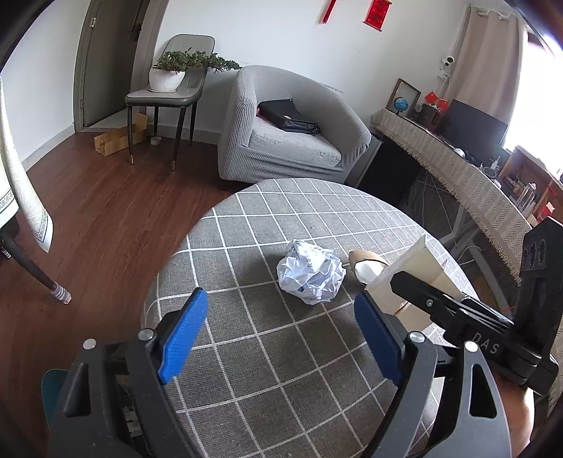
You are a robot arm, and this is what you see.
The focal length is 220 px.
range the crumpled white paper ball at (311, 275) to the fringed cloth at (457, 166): 1047 mm
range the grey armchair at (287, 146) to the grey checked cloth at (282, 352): 923 mm
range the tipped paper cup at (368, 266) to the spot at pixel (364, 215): 136 mm
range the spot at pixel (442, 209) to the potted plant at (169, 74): 1902 mm
